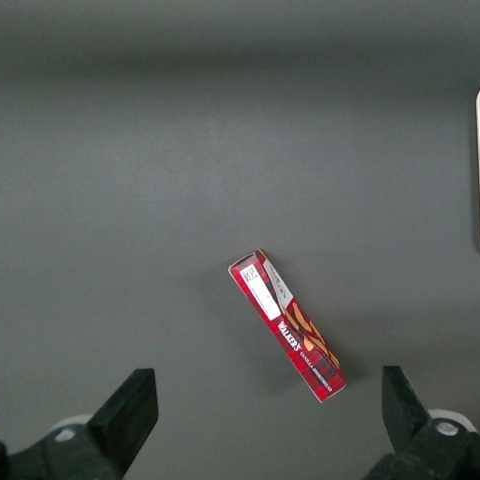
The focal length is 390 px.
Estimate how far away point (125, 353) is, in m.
0.604
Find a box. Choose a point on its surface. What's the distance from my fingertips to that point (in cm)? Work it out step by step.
Where the fingertips would meet: at (266, 369), depth ~ 16.3 cm
Box: at (255, 275), depth ~ 48.9 cm
Ahead = object depth - fingertip depth = 48.9 - 16.3 = 32.6 cm
Right of the fingertips ~ -3.8 cm
Down from the fingertips ~ -1.4 cm
Total distance = sqrt(ahead**2 + right**2 + down**2) = sqrt(32.6**2 + (-3.8)**2 + (-1.4)**2) = 32.9 cm
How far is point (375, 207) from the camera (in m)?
0.587
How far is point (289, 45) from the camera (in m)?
0.573
